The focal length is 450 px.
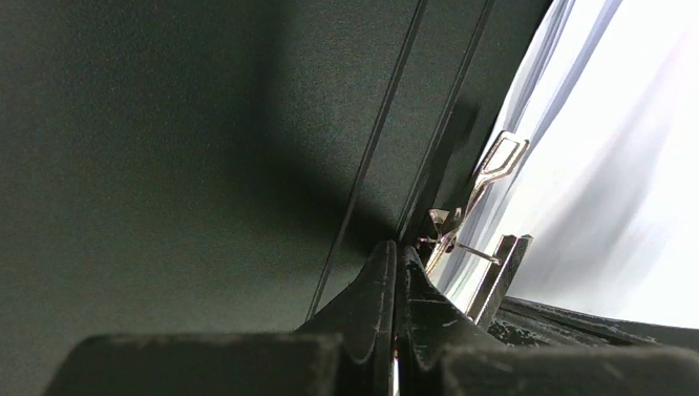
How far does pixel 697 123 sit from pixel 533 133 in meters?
0.091

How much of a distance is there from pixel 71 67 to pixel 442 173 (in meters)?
0.101

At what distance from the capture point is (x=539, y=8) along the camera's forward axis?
0.130 m

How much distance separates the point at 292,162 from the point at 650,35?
13.3cm

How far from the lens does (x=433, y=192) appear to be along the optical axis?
0.485ft

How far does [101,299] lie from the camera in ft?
0.404

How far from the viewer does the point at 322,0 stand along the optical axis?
108mm

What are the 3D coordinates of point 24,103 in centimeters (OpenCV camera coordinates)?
(-6.5, -1.9, 9.7)

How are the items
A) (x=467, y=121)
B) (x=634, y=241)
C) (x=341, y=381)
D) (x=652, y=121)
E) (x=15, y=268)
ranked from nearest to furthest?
1. (x=341, y=381)
2. (x=15, y=268)
3. (x=467, y=121)
4. (x=652, y=121)
5. (x=634, y=241)

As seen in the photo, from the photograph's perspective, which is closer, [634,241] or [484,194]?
[484,194]

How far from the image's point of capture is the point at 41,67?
0.313 feet

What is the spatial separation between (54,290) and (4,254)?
14 millimetres

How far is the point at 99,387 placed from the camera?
34mm

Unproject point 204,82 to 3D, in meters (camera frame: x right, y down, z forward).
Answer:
(-0.033, -0.026, 0.107)

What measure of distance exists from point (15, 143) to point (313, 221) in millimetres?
71

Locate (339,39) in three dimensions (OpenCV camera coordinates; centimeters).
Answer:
(-0.2, -4.0, 11.4)

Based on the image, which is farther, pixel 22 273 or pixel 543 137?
pixel 543 137

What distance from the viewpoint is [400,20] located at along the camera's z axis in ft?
0.385

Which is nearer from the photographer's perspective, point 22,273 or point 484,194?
point 22,273

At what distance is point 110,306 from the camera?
0.125 meters

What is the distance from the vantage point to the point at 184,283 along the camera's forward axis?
129mm

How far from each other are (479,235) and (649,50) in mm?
90

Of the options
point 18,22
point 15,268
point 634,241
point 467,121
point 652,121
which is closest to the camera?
point 18,22
